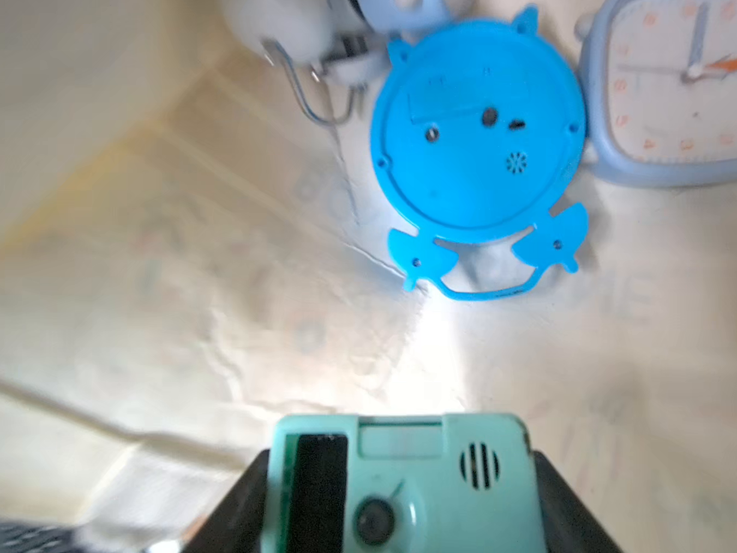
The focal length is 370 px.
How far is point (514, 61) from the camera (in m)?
0.178
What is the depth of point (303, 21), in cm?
16.3
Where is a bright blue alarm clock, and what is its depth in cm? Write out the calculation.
Pixel: (477, 128)
Edges: (376, 177), (583, 139)
Size in the image = √((583 − 376)² + (177 − 139)²) = 210 px
Real size ≈ 10.1 cm
Depth = focal length × real size ÷ size in the image = 370 × 10.1 ÷ 210 = 17.8 cm
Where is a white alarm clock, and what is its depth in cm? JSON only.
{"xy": [702, 53], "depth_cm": 17.0}
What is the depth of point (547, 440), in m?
0.202
